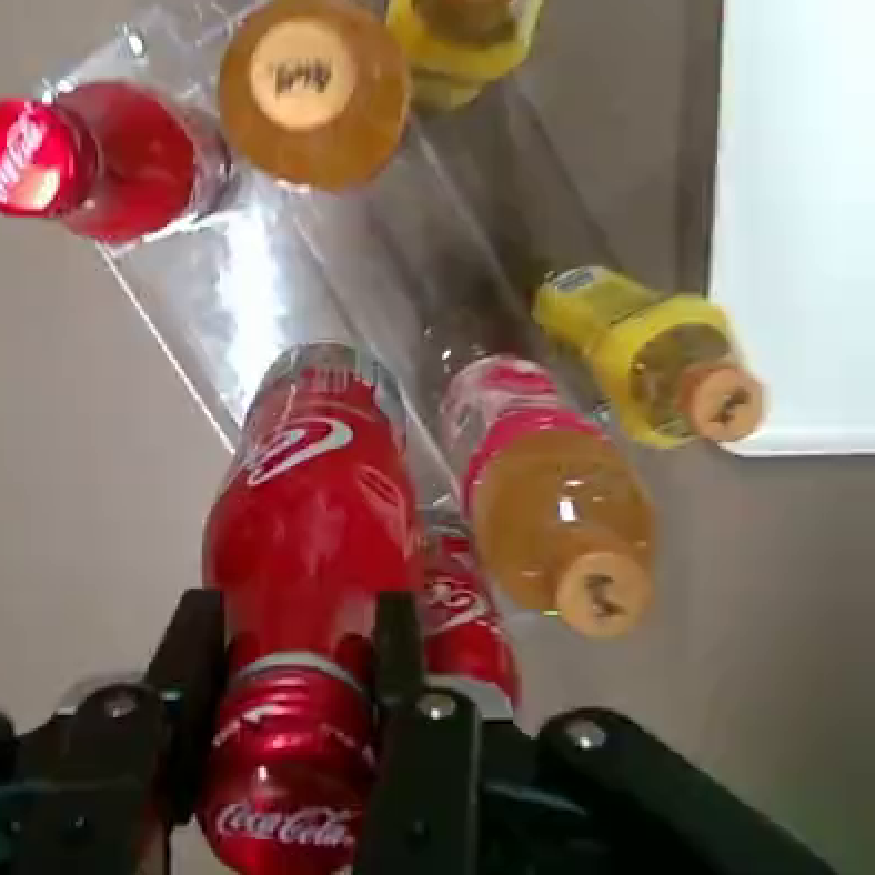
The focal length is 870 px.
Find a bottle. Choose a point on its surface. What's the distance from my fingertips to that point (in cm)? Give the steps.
Where the fingertips would meet: at (302, 633), depth ≈ 15.6 cm
Bottle: at (678, 385), depth ≈ 34.2 cm
Ahead = object depth − fingertip depth = 34.2 − 15.6 = 18.6 cm
Right of the fingertips ≈ 13.9 cm
Down from the fingertips ≈ -3.8 cm
Straight-line distance = √(ahead² + right² + down²) = √(18.6² + 13.9² + (-3.8)²) = 23.5 cm
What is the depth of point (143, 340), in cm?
55.1
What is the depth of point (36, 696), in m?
0.601
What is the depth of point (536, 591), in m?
0.287
